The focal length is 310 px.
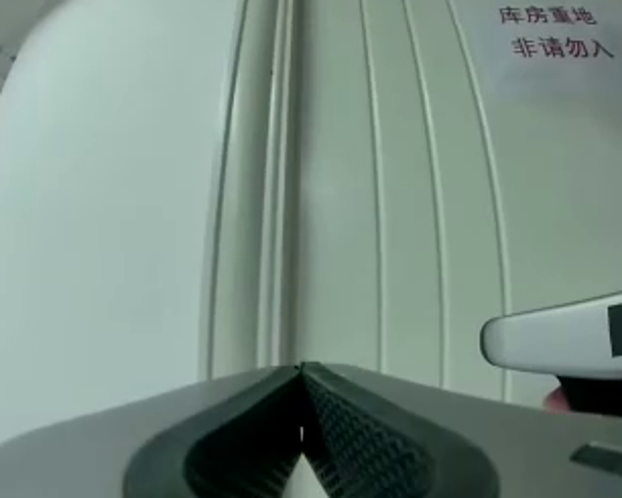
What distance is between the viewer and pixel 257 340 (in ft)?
1.273

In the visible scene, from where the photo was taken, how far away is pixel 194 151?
1.505 feet

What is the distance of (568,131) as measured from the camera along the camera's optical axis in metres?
0.322

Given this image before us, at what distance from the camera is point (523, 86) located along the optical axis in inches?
13.63

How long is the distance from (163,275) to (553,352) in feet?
1.508

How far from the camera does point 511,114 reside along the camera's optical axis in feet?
1.142

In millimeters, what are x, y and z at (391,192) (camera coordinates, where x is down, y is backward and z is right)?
(-72, -383, 103)

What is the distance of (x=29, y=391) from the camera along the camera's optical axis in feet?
1.680

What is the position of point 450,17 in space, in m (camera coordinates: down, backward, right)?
(-0.364, -0.392, 0.229)

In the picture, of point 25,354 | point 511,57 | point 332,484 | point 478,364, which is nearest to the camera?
point 332,484

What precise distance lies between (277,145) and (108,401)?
500 mm

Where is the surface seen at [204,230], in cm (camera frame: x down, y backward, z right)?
(-2.5, -42.2, -15.2)

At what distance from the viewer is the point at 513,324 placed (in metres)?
0.117

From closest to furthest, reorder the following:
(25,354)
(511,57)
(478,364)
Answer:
(478,364) → (511,57) → (25,354)

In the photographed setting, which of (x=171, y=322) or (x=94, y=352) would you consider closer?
(x=171, y=322)

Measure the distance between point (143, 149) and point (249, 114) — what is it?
22.5cm

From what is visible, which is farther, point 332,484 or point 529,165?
point 529,165

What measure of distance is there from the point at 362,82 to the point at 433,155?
15.9 centimetres

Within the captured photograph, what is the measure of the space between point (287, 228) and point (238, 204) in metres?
0.076

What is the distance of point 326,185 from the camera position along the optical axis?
41.0 cm

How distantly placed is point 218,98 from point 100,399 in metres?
0.551

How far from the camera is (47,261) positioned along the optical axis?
1.782 ft

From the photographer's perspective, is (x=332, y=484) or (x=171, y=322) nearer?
(x=332, y=484)
